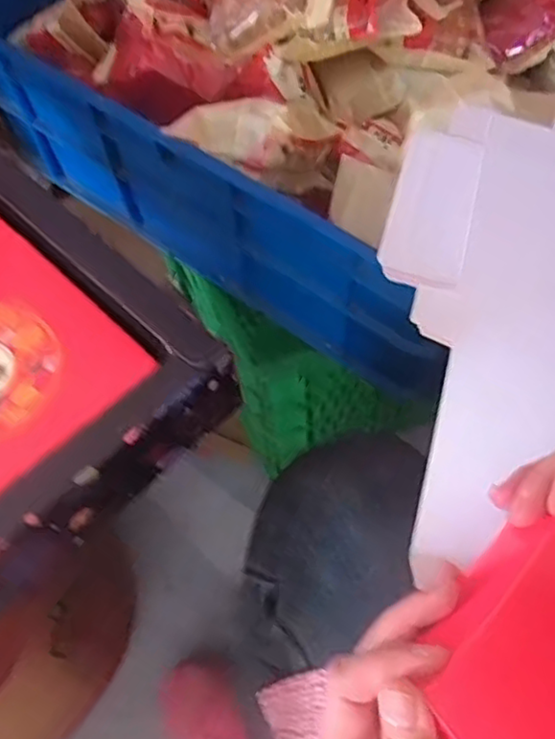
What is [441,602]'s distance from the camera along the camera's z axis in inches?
10.65

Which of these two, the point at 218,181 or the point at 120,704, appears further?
the point at 120,704

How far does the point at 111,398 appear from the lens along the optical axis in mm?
336

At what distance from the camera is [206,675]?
0.650m

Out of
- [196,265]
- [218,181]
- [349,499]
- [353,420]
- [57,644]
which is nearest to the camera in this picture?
[349,499]

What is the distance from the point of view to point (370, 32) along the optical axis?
50.2 centimetres

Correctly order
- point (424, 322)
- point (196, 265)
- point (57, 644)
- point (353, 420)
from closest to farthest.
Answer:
point (424, 322), point (57, 644), point (196, 265), point (353, 420)

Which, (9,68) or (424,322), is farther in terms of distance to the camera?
(9,68)

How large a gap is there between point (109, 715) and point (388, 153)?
57.9 cm

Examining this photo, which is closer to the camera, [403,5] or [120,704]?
[403,5]

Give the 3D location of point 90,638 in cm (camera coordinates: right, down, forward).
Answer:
(-16.6, 24.2, 61.9)

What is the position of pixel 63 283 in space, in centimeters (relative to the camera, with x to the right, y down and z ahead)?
(-11.3, -4.6, 37.5)

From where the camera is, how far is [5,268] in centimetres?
38.1

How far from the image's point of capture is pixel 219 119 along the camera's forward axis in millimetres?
506

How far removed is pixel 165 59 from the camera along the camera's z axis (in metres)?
0.538

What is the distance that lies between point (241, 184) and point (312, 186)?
0.317 feet

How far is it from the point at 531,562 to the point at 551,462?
1.88 inches

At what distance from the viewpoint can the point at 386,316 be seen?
47.6 centimetres

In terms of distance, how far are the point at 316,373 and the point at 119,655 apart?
1.077ft

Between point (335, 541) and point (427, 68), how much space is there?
409 mm

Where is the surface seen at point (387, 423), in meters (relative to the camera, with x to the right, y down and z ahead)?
(0.123, 0.060, 0.740)

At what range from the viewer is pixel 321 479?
363 millimetres

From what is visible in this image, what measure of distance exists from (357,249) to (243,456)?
1.448ft
